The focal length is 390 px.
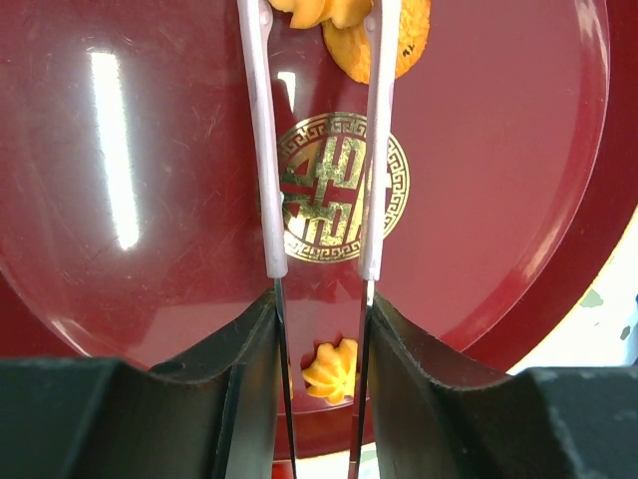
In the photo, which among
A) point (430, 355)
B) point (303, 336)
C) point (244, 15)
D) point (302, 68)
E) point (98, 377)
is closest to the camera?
point (98, 377)

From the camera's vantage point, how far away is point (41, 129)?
0.137 m

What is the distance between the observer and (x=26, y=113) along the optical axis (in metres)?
0.134

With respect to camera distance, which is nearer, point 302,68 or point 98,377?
point 98,377

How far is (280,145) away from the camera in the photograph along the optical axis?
15.9 centimetres

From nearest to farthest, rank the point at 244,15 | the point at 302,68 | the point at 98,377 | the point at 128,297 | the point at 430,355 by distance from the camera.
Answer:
the point at 98,377
the point at 430,355
the point at 244,15
the point at 302,68
the point at 128,297

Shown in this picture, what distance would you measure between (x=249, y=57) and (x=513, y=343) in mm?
209

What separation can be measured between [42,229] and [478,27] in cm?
19.1

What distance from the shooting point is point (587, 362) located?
0.294 metres

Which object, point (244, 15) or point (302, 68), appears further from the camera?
point (302, 68)

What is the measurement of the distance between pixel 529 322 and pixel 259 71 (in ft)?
0.668

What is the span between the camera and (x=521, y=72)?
0.170 metres

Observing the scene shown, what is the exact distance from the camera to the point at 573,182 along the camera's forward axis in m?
0.204

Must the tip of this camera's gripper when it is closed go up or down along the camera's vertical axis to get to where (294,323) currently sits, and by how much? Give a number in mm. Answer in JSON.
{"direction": "down", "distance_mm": 23}

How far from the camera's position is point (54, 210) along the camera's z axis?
0.493 ft

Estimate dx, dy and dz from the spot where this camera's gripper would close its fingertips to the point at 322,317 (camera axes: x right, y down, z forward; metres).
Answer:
(-0.001, 0.020, 0.057)

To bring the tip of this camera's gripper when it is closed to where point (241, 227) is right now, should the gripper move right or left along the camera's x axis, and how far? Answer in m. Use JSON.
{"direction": "left", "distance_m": 0.036}

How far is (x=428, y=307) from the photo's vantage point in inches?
8.75

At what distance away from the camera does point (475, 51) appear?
161mm

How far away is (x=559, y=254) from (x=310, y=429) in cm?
17.6

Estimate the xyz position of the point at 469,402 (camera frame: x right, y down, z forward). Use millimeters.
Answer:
(16, 18, 45)

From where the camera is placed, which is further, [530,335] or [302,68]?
[530,335]

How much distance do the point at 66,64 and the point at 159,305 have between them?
103 mm

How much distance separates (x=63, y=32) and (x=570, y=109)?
0.210 metres

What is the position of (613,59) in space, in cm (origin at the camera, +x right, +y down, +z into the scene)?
(12.9, -8.4, 17.5)

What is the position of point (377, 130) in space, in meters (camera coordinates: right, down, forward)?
(0.015, -0.034, 0.115)

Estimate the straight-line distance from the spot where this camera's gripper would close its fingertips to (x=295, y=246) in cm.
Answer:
3.9
